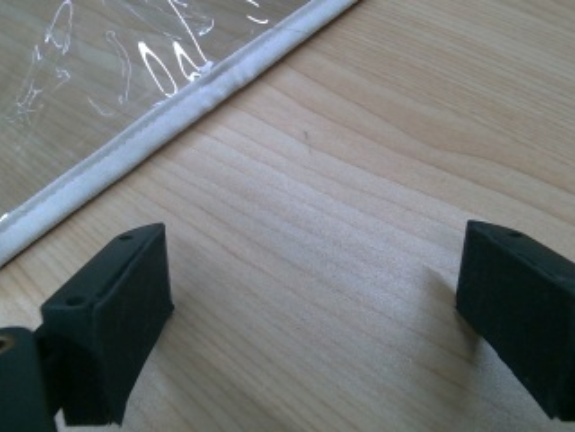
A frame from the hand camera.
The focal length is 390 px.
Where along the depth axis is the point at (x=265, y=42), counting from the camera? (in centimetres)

Its depth is about 15.3 centimetres.

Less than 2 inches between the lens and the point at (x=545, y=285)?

no

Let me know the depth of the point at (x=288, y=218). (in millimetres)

It's about 130 millimetres away.

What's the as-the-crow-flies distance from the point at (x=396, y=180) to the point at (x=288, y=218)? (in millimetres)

About 40 millimetres, straight-line.

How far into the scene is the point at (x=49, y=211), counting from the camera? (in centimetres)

Roughly 12.6 centimetres.

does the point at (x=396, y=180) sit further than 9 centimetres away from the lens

yes

